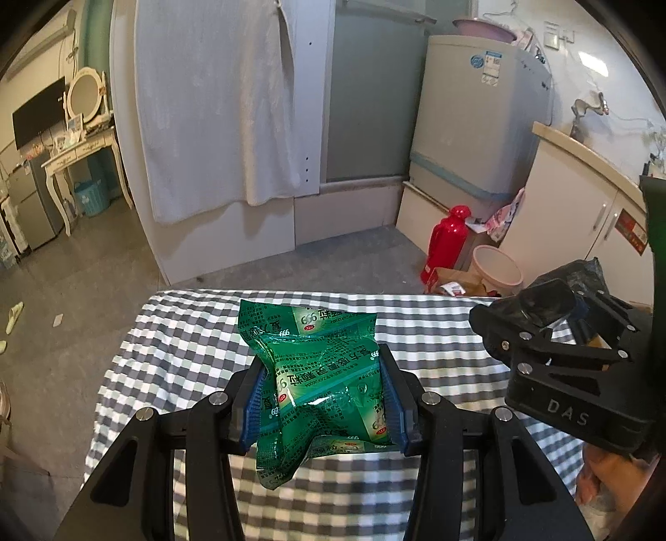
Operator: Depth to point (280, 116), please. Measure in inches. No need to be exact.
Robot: 28 inches
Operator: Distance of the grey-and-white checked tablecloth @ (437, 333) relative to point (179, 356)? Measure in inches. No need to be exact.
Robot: 10 inches
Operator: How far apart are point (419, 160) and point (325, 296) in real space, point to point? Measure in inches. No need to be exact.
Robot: 41 inches
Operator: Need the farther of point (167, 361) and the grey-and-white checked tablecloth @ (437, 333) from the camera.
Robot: the grey-and-white checked tablecloth @ (437, 333)
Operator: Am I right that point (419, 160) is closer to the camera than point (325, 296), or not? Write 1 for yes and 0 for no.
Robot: 0
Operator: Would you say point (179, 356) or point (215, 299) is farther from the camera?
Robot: point (215, 299)
